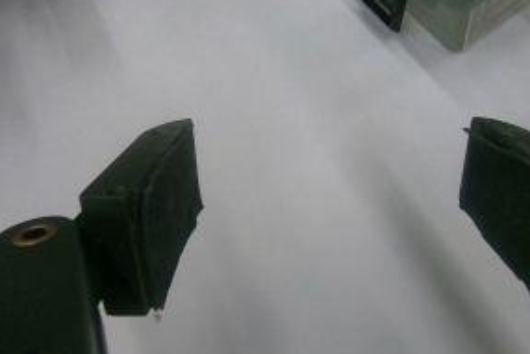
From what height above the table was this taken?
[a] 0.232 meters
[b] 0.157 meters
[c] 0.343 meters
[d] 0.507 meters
b
